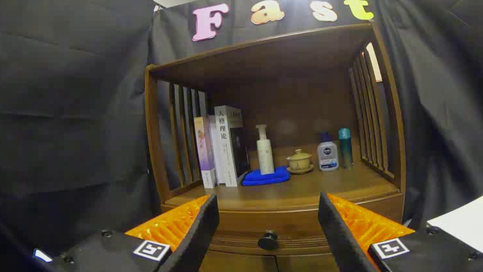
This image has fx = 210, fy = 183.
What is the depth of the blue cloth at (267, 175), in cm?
60.7
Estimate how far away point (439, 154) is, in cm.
85.0
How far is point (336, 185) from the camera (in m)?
0.470
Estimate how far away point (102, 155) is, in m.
0.745
